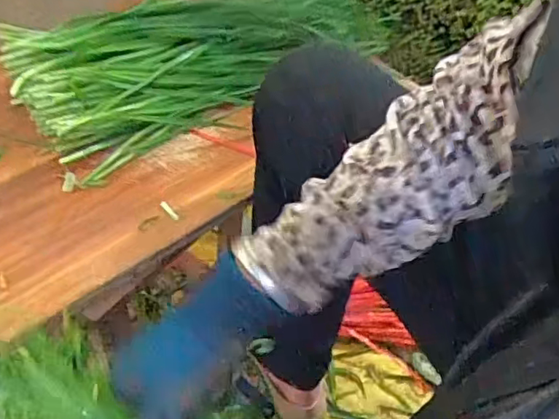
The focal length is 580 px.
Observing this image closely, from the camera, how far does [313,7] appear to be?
0.737 metres

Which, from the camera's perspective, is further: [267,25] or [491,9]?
[491,9]

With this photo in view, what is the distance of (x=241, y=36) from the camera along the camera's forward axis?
2.221ft

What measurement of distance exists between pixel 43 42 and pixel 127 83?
4.09 inches

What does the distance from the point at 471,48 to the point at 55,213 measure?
395mm

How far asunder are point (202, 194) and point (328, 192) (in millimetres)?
254

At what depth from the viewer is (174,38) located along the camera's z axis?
25.33 inches

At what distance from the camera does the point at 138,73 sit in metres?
0.609

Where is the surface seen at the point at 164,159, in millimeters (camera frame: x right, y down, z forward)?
(-119, -52, 605)

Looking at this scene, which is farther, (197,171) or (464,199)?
(197,171)

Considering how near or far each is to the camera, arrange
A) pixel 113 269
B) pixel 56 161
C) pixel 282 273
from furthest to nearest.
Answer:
pixel 56 161 → pixel 113 269 → pixel 282 273

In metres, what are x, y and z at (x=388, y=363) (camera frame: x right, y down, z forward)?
(0.146, 0.208, 0.776)

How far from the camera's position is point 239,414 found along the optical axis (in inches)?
27.41

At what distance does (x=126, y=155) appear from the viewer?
0.598 metres

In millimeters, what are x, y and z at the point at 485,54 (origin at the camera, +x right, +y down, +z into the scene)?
(114, -85, 324)

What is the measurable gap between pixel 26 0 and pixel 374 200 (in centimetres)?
112.2

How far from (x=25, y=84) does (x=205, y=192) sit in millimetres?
209

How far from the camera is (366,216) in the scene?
341mm

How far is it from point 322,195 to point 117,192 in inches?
11.62

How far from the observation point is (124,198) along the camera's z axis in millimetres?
573

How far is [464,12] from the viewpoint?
83.5 cm

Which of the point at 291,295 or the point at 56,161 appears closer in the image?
the point at 291,295

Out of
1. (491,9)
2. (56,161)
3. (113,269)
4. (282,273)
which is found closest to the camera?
(282,273)
